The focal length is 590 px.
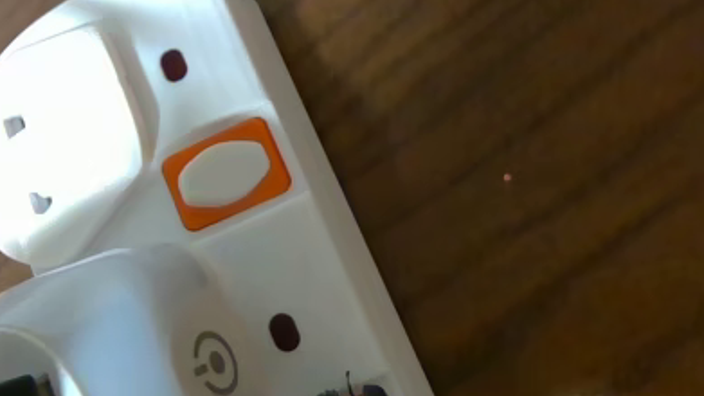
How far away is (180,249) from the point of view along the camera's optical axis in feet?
0.30

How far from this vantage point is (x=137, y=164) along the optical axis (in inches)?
4.32

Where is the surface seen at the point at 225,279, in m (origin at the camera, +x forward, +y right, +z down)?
(0.106, -0.023, 0.015)

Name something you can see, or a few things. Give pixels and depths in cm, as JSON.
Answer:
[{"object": "white adapter", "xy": [99, 389], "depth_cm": 7.4}, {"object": "orange switch", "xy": [224, 173], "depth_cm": 11.0}, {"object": "socket", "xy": [352, 292], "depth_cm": 10.5}, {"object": "empty outlet", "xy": [53, 137], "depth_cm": 11.8}]

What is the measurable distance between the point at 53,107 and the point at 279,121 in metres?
0.05

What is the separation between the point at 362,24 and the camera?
126 millimetres

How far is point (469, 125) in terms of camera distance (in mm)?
117

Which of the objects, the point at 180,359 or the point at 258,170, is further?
the point at 258,170

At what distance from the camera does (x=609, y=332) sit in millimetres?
107

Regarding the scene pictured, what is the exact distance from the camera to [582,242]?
109 mm

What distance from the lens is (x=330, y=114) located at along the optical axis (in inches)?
5.04

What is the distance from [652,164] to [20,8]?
16.6 cm

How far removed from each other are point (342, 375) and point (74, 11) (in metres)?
0.09

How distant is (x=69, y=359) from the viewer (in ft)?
0.25

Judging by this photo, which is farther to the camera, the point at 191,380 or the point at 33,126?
the point at 33,126

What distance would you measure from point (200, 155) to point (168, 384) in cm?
4.8

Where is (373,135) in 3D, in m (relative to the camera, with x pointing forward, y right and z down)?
(0.124, 0.004, -0.013)
